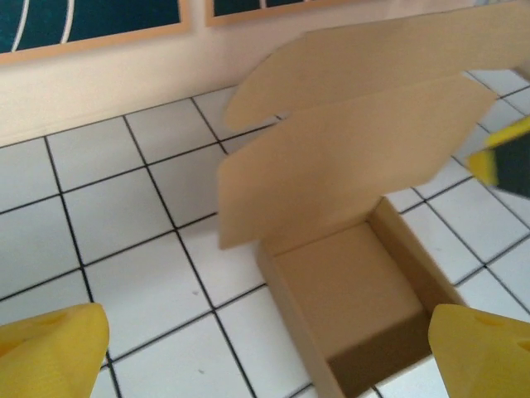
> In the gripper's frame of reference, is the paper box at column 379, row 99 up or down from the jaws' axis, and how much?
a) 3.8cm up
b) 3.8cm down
a
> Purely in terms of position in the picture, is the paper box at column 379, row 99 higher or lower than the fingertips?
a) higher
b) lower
a
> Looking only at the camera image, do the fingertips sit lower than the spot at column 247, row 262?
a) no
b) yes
b
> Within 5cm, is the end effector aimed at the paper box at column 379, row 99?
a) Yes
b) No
b
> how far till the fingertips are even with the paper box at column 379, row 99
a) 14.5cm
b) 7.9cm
a
